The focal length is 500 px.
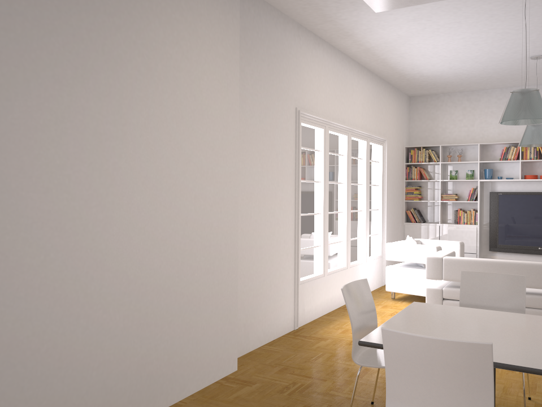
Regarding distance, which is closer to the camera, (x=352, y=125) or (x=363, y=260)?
(x=352, y=125)

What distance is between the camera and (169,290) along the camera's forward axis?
3623mm

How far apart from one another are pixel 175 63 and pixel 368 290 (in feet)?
7.11

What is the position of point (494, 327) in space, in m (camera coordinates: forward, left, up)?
(3.11, -1.39, -0.77)

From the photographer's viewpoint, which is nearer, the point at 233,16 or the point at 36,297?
the point at 36,297

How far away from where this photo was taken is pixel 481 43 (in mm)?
6424

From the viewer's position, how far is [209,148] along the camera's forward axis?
13.1 ft

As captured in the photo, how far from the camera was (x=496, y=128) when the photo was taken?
29.9 ft

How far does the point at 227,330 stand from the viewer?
14.0ft

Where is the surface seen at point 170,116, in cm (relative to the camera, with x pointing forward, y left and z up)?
(360, 72, 62)

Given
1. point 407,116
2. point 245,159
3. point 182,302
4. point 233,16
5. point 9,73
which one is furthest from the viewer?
point 407,116

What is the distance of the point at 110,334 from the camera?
10.3 feet

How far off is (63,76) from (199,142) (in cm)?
126

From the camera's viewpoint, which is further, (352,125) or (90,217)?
(352,125)

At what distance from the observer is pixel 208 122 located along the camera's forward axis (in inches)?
157

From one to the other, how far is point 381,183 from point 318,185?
8.07 feet

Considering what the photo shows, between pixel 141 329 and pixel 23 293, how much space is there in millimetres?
939

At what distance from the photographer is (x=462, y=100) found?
942 cm

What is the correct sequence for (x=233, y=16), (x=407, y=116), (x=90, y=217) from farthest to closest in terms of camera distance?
(x=407, y=116) > (x=233, y=16) > (x=90, y=217)

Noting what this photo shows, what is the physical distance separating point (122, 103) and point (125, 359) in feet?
5.41

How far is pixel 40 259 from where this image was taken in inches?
107

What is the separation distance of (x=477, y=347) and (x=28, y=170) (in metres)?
2.35

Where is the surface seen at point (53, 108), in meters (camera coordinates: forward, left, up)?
(2.78, 1.20, 0.53)
